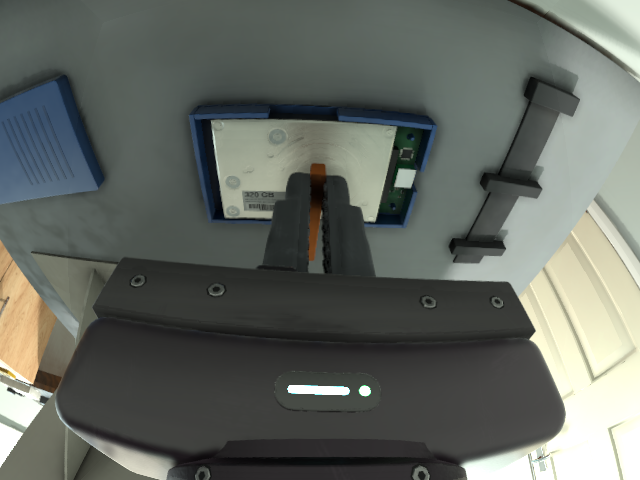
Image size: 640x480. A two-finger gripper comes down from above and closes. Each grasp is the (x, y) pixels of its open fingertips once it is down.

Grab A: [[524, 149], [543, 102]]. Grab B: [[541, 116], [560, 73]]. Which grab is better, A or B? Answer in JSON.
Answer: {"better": "B", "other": "finger_hits_object"}

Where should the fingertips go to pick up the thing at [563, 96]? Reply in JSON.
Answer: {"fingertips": [[540, 119], [559, 69]]}

